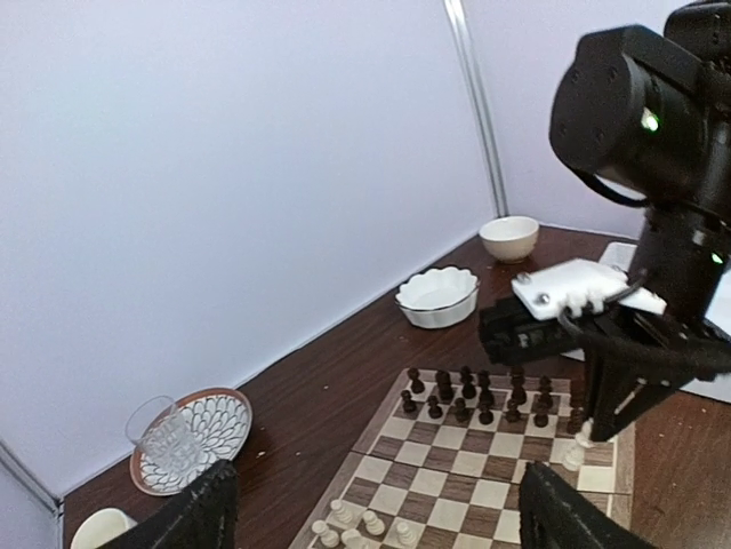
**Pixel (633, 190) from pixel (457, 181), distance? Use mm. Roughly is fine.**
764

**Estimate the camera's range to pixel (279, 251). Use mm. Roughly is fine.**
648

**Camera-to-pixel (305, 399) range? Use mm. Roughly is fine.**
537

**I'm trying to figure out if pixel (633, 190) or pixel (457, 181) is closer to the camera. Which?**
pixel (633, 190)

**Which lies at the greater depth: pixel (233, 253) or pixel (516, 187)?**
pixel (516, 187)

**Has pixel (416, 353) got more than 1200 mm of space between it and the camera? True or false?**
False

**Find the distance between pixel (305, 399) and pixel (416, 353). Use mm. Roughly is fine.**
176

